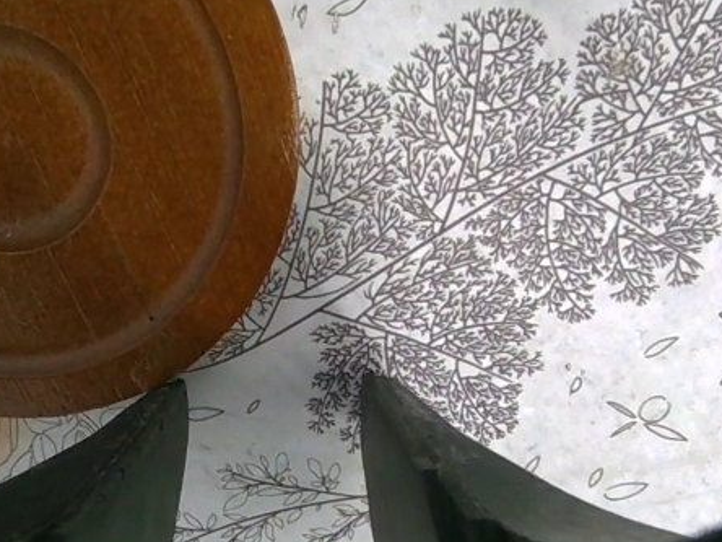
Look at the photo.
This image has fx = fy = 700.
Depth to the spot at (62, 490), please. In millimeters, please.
about 77 millimeters
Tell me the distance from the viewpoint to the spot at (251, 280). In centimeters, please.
about 13.4 centimeters
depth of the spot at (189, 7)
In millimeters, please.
about 119 millimeters
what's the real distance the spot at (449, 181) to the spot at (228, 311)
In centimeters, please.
about 5.1 centimeters
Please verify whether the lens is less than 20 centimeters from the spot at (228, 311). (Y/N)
Y
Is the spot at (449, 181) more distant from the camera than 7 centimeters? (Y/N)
Y
